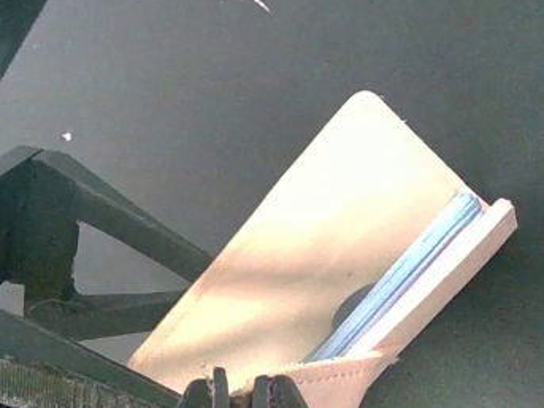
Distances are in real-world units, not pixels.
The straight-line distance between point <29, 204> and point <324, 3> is 15.3 cm.
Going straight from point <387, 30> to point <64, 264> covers 15.2 cm.
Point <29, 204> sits 19.5 cm from the camera.
